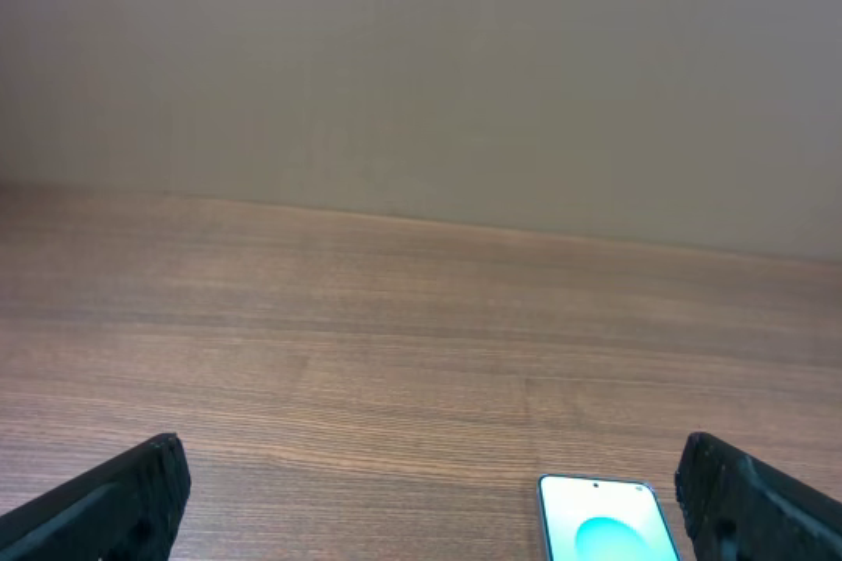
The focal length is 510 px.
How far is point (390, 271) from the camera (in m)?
0.502
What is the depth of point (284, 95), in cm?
55.1
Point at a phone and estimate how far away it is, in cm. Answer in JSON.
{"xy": [601, 513], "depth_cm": 27.7}
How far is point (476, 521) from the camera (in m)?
0.275
